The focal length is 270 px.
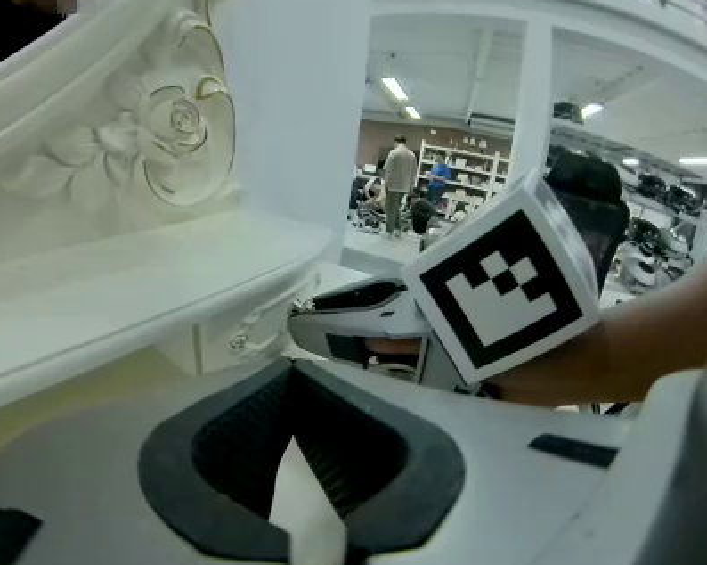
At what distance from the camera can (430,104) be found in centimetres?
368.3

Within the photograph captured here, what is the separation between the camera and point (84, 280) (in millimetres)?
104

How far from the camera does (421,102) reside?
12.121 feet

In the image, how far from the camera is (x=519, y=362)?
0.115 meters

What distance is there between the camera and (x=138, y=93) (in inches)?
4.93

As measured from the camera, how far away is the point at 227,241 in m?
0.199

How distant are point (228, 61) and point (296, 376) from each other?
30.6 centimetres

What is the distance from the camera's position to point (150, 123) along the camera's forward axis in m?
0.142

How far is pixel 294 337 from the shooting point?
20.4 cm

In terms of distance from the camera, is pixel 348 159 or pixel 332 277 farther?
pixel 348 159

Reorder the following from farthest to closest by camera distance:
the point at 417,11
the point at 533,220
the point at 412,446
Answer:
the point at 417,11, the point at 533,220, the point at 412,446

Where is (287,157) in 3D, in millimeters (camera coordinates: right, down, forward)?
(-101, -202, 394)

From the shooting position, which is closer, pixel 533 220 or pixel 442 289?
pixel 533 220

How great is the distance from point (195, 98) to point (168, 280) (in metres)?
0.178

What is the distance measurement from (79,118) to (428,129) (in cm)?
500.7

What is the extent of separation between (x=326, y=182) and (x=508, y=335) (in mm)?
552

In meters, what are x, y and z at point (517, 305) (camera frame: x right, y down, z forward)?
(0.067, 0.011, 0.108)

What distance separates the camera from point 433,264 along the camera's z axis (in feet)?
0.385

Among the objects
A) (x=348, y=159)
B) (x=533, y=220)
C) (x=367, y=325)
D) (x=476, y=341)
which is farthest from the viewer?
(x=348, y=159)

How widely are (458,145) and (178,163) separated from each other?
500.3 cm

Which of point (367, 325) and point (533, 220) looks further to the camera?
point (367, 325)

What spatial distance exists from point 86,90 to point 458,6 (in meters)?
2.893

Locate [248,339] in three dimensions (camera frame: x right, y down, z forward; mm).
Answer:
(-72, 42, 180)
